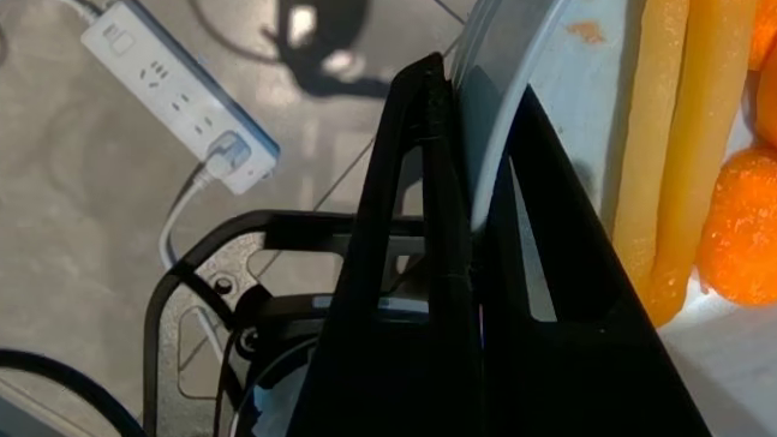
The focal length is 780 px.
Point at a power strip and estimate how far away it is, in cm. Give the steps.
Location: (126, 37)
Edge pixels: (102, 15), (265, 177)
Size in pixels = √((265 − 102)² + (177 − 15)²) = 230 px
Actual size ≈ 20.8 cm
Depth = focal length × actual size / size in pixels = 780 × 20.8 / 230 = 70.5 cm
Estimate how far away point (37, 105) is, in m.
0.748
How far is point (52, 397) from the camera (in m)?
0.852
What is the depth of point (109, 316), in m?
0.815
